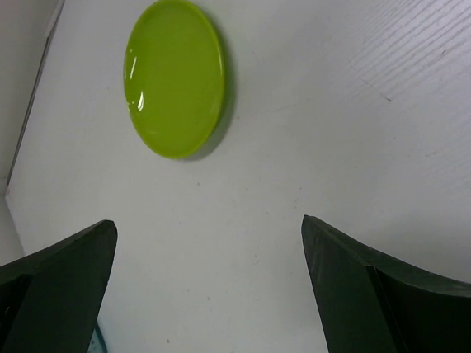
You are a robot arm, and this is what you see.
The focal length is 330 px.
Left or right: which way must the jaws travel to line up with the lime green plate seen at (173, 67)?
Left, I think.
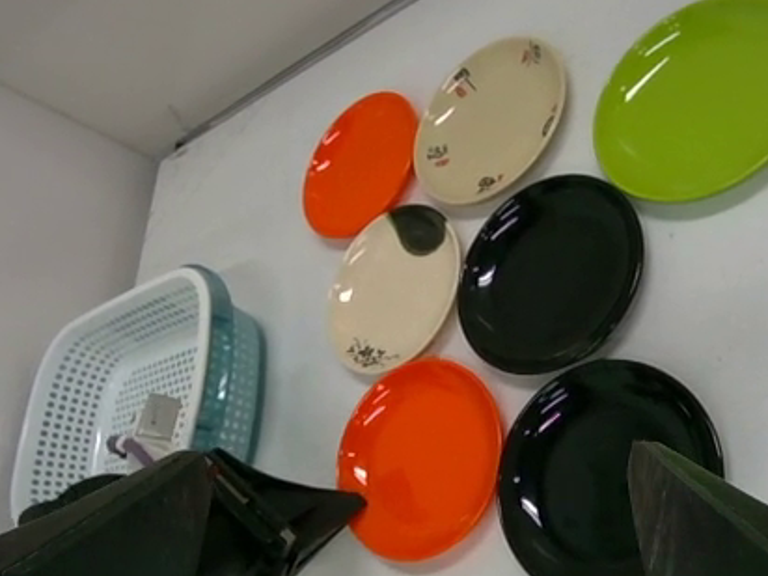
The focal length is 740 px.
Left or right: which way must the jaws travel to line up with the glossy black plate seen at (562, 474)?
Right, I think.
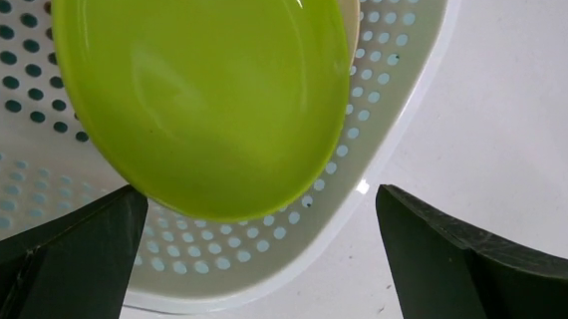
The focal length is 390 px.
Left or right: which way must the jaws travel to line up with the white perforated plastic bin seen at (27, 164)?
Left, I think.
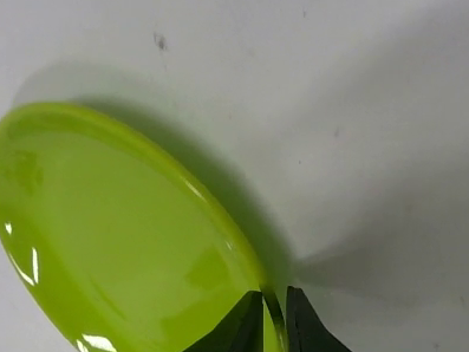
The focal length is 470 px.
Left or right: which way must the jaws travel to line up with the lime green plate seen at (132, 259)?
Left, I think.
